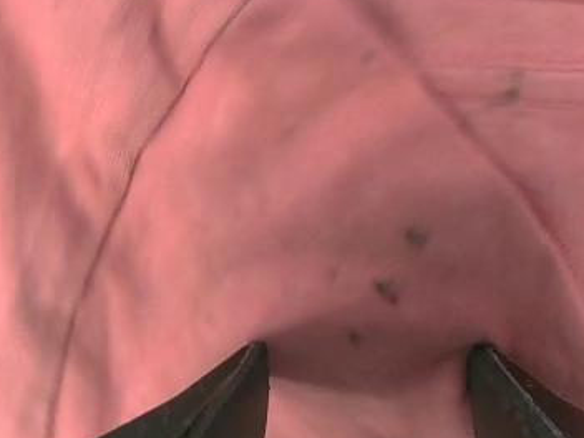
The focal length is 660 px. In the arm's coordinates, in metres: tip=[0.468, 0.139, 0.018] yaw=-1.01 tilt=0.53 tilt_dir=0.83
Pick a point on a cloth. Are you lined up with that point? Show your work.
Cloth: pixel (163, 120)
Going straight down, the gripper lands at: (367, 359)
Error right in the image ≈ -0.041 m
Error up in the image ≈ 0.053 m
Image right, in the arm's axes = (cos(yaw), sin(yaw)) = (cos(-1.01), sin(-1.01)) = (0.532, -0.847)
Image up, in the arm's axes = (-sin(yaw), cos(yaw)) = (0.847, 0.532)
Move = error right × image right + error up × image up = -0.041 × (0.532, -0.847) + 0.053 × (0.847, 0.532) = (0.023, 0.063) m
Target = tip + move = (0.468, 0.139) + (0.023, 0.063) = (0.491, 0.202) m
Length of the move = √(0.023² + 0.063²) = 0.067 m
Lined up (within 0.02 m)? 0.067 ≥ 0.02, so no
